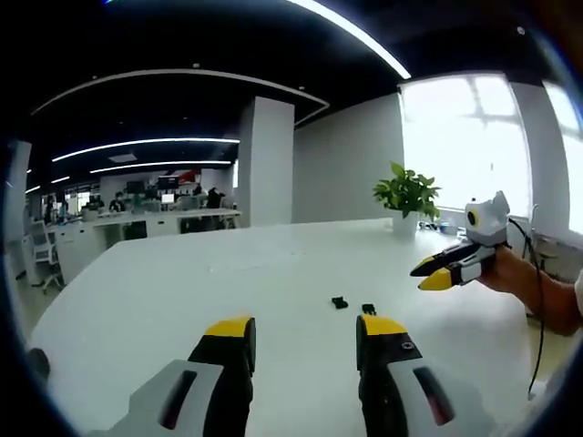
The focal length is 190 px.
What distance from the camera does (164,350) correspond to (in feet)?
0.500

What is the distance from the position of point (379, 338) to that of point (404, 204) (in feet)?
2.854

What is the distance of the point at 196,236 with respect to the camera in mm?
786

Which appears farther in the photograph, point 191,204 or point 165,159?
point 165,159

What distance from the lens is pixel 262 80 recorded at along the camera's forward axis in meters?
1.975

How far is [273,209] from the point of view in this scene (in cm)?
267.6

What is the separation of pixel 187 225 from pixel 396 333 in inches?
155.76

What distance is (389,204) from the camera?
0.925 metres

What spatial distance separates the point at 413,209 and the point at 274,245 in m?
0.646

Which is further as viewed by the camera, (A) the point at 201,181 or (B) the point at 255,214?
(A) the point at 201,181

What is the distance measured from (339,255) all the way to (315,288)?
0.746ft

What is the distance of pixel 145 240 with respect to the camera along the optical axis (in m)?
0.659

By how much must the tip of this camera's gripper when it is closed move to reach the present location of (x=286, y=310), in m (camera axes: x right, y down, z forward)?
(-0.017, 0.079, 0.155)

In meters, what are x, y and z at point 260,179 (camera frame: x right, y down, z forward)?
(-0.527, -0.647, 2.501)

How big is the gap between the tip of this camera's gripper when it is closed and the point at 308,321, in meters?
0.153

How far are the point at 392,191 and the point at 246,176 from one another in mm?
2135

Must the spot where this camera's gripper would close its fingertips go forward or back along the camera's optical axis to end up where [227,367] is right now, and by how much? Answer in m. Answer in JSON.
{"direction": "back", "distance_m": 0.067}

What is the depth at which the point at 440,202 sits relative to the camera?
1.822 m

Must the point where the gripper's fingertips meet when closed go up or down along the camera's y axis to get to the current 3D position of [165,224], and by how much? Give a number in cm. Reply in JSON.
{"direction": "up", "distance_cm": 8.9}

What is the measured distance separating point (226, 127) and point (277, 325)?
4321 millimetres

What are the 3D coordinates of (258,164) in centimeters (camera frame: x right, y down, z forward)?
(-55.0, -85.3, 244.5)

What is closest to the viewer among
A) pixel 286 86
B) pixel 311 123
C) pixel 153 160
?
pixel 286 86

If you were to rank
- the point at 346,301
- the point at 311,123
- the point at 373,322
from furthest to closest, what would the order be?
the point at 311,123 → the point at 346,301 → the point at 373,322

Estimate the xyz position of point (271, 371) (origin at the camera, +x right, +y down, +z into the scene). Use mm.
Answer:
(-29, 149, 157)

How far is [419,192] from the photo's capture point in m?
0.772

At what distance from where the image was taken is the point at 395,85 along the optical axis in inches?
75.14

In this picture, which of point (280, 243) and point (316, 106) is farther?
point (316, 106)
